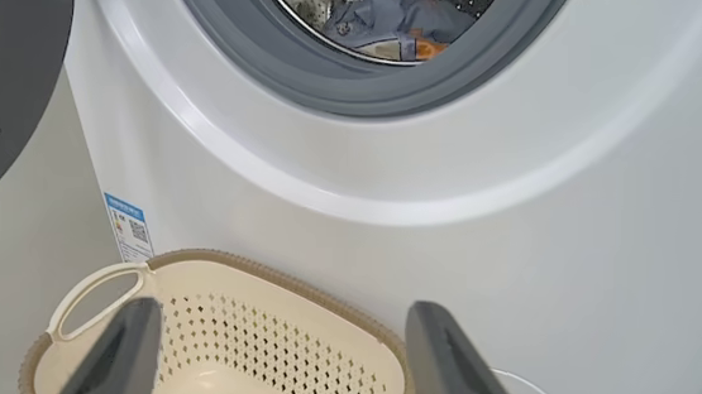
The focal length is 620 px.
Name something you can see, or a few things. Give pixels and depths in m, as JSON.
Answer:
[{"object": "blue label", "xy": [129, 229], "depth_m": 0.656}]

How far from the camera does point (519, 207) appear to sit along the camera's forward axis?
1.254ft

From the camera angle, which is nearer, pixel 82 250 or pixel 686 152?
pixel 686 152

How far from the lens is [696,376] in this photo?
1.223 ft

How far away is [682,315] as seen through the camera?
361 mm

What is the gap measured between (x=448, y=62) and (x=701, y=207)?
0.152 m

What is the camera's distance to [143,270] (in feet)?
1.756

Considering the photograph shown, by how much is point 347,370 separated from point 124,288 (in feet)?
0.683

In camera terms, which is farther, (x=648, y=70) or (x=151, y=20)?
(x=151, y=20)

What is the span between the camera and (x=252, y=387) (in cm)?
58.1

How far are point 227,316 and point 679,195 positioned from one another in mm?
388

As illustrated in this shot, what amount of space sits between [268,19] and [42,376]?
332 millimetres

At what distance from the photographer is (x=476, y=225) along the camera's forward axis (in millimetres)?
406

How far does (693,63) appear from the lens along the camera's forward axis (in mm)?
300

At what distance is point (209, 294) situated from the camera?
56.9cm

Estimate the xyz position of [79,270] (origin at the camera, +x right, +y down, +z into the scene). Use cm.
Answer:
(-32.8, 9.1, 71.8)

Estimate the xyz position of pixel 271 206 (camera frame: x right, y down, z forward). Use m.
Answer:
(-0.064, 0.008, 0.504)

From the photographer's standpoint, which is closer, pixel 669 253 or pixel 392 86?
pixel 669 253
